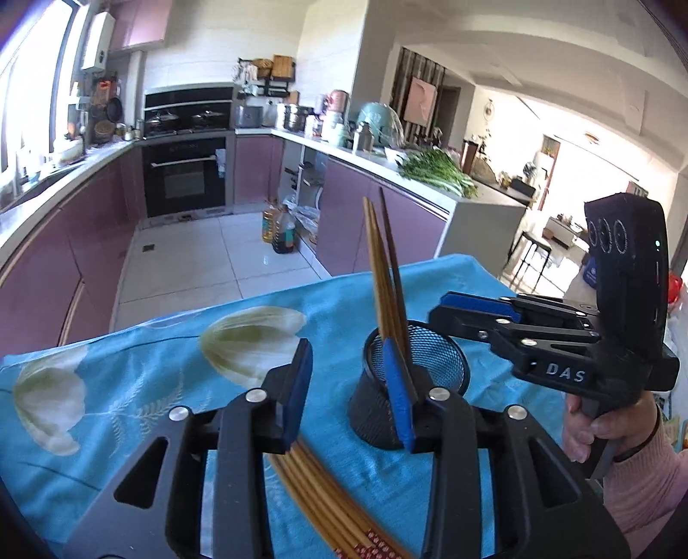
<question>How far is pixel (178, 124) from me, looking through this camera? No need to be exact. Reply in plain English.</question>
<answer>I'd estimate 1.6 m.</answer>
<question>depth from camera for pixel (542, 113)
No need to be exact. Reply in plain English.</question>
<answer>Roughly 3.5 m.</answer>
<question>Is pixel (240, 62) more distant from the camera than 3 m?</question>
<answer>no</answer>
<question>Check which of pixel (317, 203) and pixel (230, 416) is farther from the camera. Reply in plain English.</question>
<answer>Probably pixel (317, 203).</answer>
